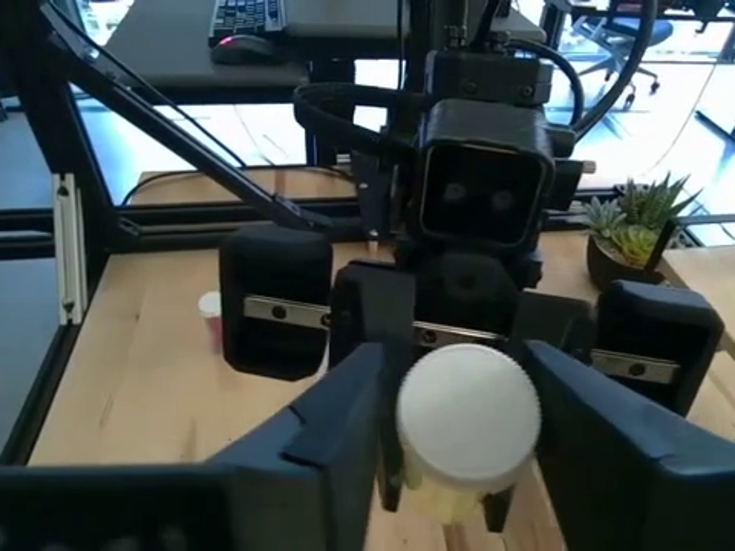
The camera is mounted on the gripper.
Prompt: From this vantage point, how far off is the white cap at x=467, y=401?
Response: Estimated at 87 mm.

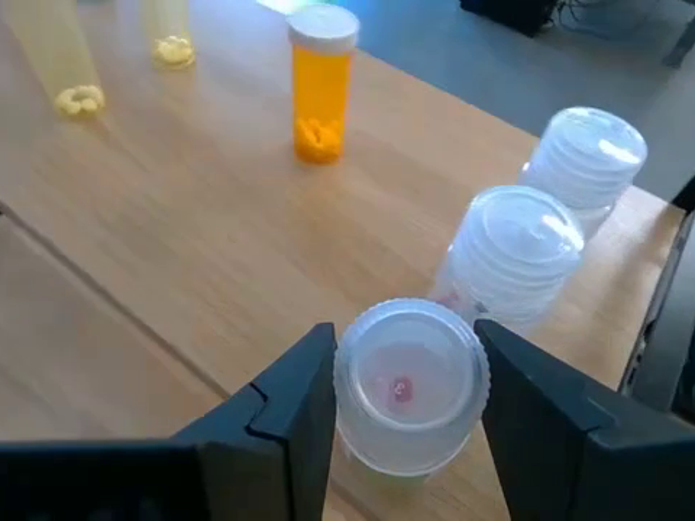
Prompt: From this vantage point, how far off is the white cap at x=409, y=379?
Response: Estimated at 91 mm.

